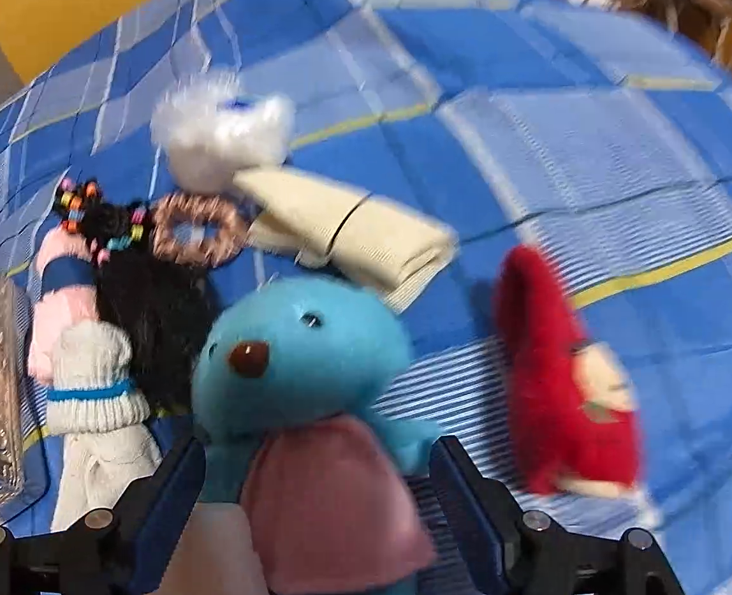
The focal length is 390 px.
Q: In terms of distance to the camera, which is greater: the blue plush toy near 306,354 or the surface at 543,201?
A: surface at 543,201
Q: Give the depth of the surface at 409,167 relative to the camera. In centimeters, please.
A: 21.2
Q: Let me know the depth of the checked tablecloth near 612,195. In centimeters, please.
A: 18.3
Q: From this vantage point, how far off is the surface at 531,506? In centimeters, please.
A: 12.0
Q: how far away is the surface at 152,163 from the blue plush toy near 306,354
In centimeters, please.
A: 25.0
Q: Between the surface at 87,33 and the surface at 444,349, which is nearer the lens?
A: surface at 444,349
